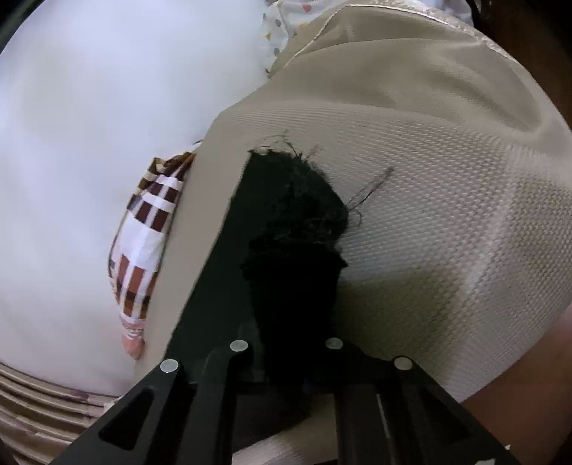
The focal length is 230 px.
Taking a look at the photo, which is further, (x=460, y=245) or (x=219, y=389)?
(x=460, y=245)

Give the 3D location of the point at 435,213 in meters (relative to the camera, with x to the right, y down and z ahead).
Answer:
(0.069, -0.009, 0.088)

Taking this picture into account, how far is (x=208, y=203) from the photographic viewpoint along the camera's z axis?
32.2cm

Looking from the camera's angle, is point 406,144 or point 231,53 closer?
point 406,144

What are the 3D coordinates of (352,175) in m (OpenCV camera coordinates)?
(0.041, -0.035, 0.131)

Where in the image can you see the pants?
[294, 228]

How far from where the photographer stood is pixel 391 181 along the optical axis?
0.111m

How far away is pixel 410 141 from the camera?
0.349 feet

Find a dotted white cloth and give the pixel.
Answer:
(284,18)

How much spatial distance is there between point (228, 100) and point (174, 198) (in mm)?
331

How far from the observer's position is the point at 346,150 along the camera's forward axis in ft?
0.461

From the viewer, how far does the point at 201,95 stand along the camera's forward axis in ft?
1.732

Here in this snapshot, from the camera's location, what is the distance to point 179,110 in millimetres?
519

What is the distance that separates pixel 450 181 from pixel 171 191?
1.766 ft

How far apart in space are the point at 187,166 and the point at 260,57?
0.408m

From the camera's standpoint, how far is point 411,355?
0.259ft

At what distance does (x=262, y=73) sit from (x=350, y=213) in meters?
0.660

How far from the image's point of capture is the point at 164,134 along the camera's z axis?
531 millimetres
